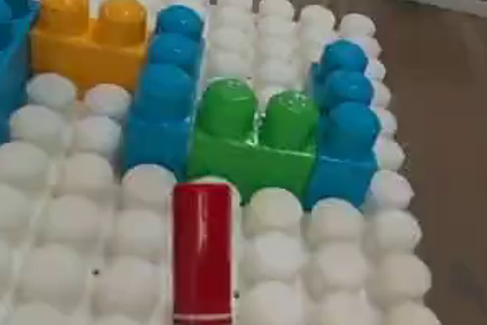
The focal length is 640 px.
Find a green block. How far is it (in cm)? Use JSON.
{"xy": [269, 153], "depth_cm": 31.3}
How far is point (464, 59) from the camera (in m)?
0.558
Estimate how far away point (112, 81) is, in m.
0.355
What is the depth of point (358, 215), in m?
0.321
